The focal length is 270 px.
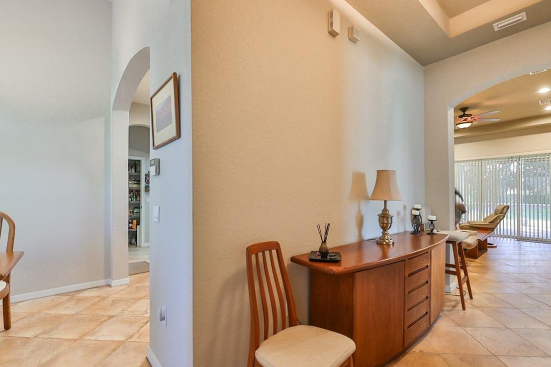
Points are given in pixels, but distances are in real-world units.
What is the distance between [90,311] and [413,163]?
407 cm

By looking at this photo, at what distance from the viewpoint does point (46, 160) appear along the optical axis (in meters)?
3.21

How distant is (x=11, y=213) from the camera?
2973mm

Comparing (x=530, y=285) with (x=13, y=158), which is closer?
(x=13, y=158)

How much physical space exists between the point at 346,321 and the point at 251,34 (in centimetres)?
194

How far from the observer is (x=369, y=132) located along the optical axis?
9.12 ft

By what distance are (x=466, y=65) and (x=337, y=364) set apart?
3692 millimetres

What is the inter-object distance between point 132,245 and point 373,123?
639 cm

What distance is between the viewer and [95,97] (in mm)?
3524

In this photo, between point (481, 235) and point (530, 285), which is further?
point (481, 235)

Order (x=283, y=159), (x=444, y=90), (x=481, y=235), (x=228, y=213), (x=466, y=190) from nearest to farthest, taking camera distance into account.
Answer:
(x=228, y=213)
(x=283, y=159)
(x=444, y=90)
(x=481, y=235)
(x=466, y=190)

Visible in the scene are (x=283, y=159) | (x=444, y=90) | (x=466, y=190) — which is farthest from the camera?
(x=466, y=190)

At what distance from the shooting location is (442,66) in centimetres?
363

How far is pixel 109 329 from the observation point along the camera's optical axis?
242 cm

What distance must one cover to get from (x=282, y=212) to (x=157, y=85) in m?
1.28

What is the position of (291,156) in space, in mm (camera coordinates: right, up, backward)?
(104, 193, -1960)

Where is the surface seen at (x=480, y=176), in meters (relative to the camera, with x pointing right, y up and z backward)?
(5.87, 0.20, -8.13)

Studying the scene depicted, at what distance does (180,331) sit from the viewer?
1562mm

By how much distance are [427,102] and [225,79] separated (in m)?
3.18

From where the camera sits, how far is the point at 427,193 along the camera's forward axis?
3.68 m

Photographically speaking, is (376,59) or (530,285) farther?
(530,285)

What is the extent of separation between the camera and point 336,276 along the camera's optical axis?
1830mm

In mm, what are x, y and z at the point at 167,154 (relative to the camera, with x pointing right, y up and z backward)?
(-716, 190, -1763)
